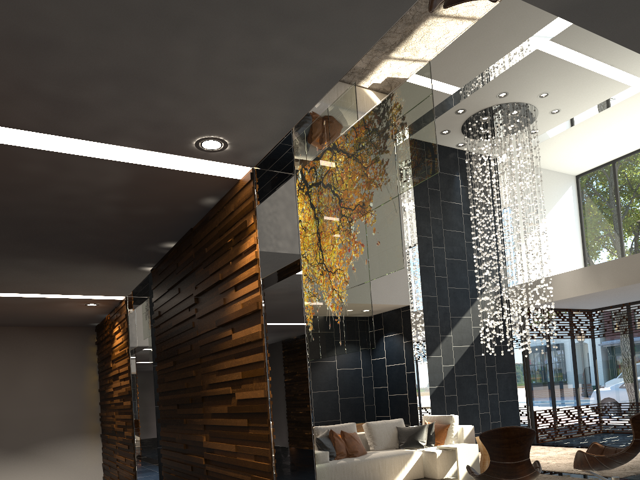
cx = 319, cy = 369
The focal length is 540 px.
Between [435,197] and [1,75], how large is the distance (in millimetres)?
8846

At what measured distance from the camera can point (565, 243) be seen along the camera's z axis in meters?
12.1

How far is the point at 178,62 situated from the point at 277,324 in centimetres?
158

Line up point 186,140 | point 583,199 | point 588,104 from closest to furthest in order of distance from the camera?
1. point 186,140
2. point 588,104
3. point 583,199

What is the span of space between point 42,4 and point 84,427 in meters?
8.39

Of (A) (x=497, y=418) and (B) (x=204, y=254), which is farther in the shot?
(A) (x=497, y=418)

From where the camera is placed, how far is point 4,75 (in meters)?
2.37

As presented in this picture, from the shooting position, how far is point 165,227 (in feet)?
14.9

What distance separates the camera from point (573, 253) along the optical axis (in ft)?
40.0

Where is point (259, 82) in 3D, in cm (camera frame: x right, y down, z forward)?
(-29, -136, 255)

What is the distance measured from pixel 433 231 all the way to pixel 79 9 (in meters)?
8.73

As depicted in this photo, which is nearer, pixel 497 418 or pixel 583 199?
pixel 497 418

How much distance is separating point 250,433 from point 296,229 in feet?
4.62

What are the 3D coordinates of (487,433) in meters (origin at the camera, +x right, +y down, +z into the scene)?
(1.45, 0.55, 4.67)

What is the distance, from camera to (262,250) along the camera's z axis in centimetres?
348

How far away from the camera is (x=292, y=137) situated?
312 centimetres

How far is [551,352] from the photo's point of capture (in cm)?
1154

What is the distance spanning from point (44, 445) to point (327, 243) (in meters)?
6.67

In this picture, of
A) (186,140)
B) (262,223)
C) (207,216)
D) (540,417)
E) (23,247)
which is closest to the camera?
(186,140)

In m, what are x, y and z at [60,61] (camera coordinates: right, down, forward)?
(-1.11, -1.31, 2.30)

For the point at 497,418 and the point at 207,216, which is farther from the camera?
the point at 497,418

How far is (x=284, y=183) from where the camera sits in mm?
3593

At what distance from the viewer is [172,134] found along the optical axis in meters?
2.99
